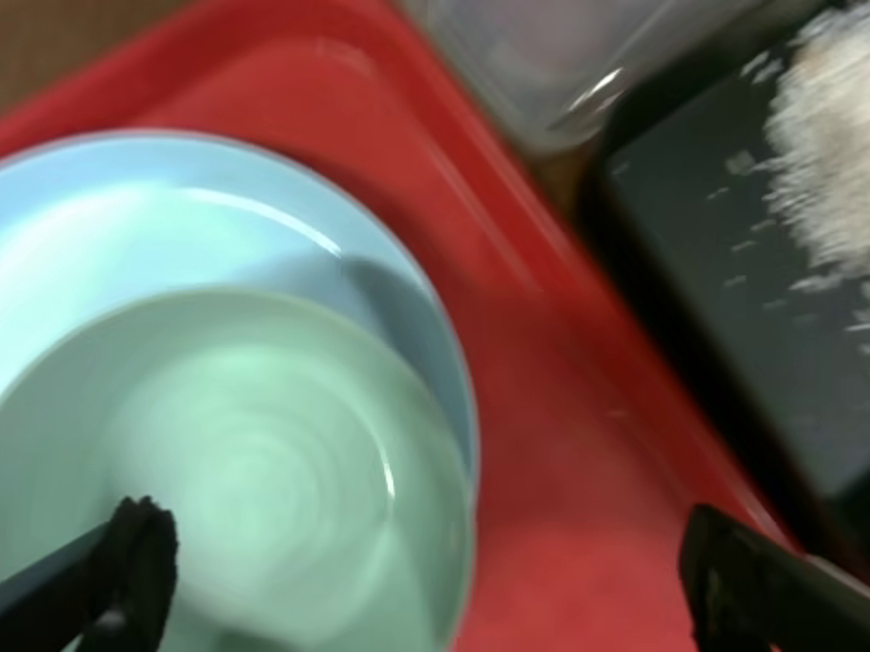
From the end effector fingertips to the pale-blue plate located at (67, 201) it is 15.3 cm.
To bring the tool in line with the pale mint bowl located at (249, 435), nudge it left.
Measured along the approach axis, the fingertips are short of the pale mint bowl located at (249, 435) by 7.8 cm.
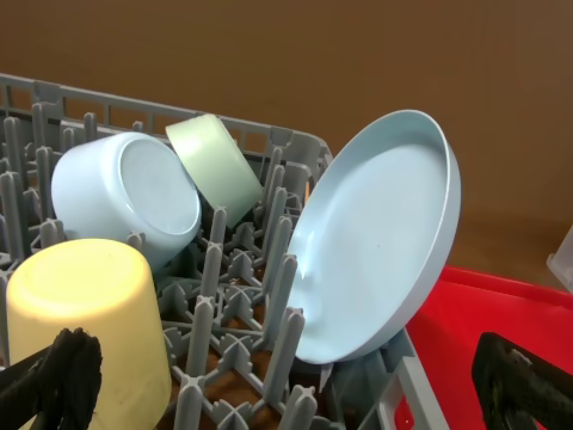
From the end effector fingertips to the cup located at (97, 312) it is 9.4 cm.
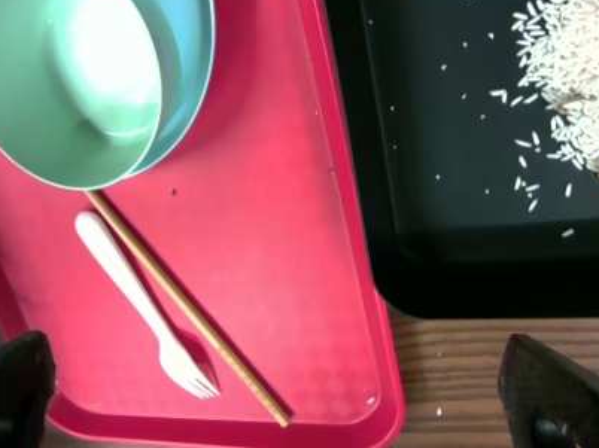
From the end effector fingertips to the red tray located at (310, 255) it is 18.9 cm.
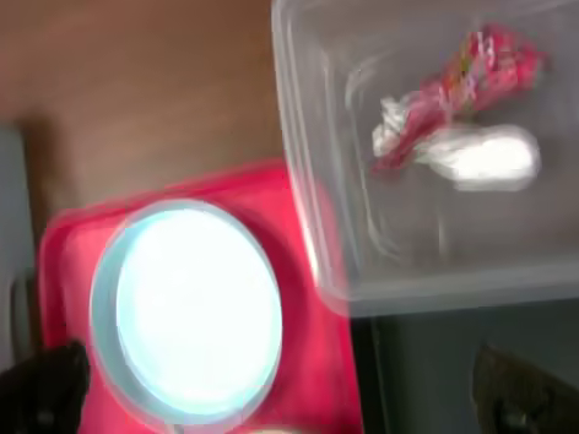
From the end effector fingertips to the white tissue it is 20.5 cm.
